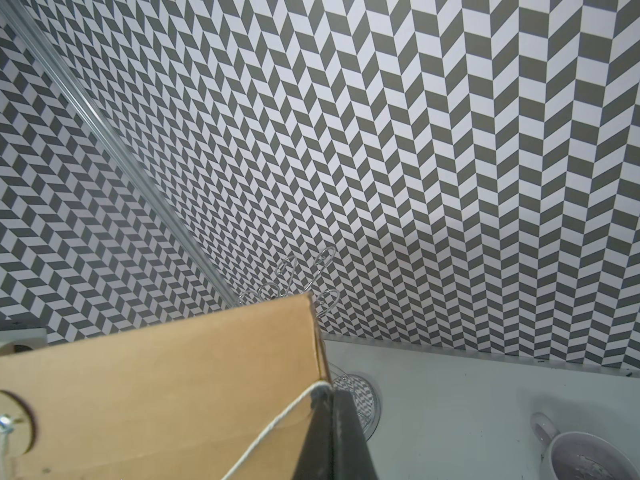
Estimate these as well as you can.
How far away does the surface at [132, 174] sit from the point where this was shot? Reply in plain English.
The camera is separated from the surface at [132, 174] by 27.1 inches.
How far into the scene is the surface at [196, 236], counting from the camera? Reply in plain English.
The surface at [196, 236] sits 31.4 inches from the camera.
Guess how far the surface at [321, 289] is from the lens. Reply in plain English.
Relative to the camera, the surface at [321, 289] sits at a depth of 26.8 inches.
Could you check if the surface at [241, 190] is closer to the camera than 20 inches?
no
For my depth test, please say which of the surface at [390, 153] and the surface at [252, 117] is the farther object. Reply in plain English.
Seen from the camera, of the surface at [390, 153] and the surface at [252, 117] the further one is the surface at [252, 117].
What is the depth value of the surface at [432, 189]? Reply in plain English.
The surface at [432, 189] lies at roughly 16.4 inches from the camera.
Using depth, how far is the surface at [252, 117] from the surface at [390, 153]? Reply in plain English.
The surface at [252, 117] and the surface at [390, 153] sit about 9.8 inches from each other.
